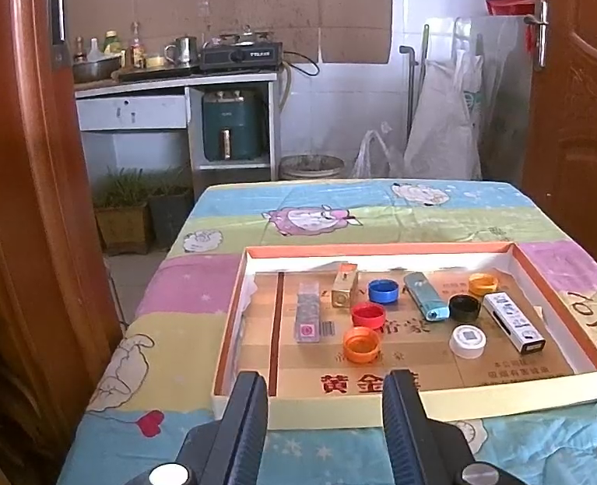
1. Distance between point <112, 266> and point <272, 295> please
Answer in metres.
1.65
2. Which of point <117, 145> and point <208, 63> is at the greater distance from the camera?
point <117, 145>
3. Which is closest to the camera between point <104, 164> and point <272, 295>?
point <272, 295>
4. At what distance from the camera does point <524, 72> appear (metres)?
1.60
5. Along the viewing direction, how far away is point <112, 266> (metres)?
1.94
